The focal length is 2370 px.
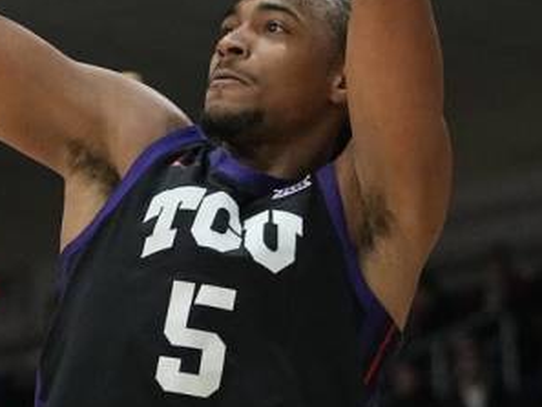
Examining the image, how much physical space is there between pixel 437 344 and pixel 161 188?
1237cm

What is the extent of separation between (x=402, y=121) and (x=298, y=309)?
0.30 metres

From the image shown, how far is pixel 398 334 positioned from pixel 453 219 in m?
16.3

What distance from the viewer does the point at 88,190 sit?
3.50 m

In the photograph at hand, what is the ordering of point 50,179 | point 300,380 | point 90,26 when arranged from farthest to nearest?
1. point 50,179
2. point 90,26
3. point 300,380

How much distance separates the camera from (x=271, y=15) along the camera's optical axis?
350 centimetres

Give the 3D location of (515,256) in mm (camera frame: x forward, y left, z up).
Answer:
(19291, -1982, -429)

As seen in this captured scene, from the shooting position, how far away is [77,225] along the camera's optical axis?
11.3 feet

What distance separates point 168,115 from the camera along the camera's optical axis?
3.55 meters

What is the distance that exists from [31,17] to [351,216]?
12246 millimetres

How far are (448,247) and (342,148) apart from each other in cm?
1609

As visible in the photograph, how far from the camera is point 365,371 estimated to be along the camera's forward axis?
11.0 feet

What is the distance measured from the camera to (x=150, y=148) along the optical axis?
3462mm

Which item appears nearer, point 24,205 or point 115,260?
point 115,260

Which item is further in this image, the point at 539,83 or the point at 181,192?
the point at 539,83

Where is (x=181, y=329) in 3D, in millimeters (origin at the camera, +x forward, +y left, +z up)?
(3208, 121, -170)

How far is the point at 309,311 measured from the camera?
327cm

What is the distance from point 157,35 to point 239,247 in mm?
12588

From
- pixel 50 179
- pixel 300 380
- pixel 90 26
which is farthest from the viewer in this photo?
pixel 50 179

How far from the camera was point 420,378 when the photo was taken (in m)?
14.8

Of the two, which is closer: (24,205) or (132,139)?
(132,139)

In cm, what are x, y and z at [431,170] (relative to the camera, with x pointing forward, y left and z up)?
(331, -22, 5)

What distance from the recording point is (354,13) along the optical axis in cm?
329
